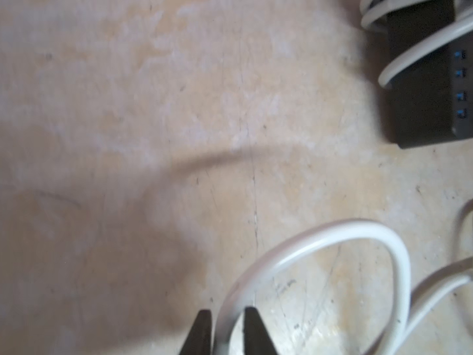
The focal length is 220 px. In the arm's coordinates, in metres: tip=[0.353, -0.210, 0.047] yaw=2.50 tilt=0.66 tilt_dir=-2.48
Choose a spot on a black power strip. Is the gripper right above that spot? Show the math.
Black power strip: at (440, 92)
Going straight down, the gripper lands at: (226, 319)
Gap right in the picture ≈ 0.134 m
Gap up in the picture ≈ 0.115 m
Picture right, in the arm's axes = (cos(yaw), sin(yaw)) = (cos(2.50), sin(2.50)) = (-0.801, 0.598)
Picture up, in the arm's axes = (-sin(yaw), cos(yaw)) = (-0.598, -0.801)
Move = gap right * picture right + gap up * picture up = 0.134 * (-0.801, 0.598) + 0.115 * (-0.598, -0.801) = (-0.176, -0.012) m
Target = tip + move = (0.353, -0.210) + (-0.176, -0.012) = (0.177, -0.222) m
Length of the move = sqrt((-0.176)^2 + (-0.012)^2) = 0.176 m
Lined up (within 0.02 m)? 0.176 >= 0.02, so no
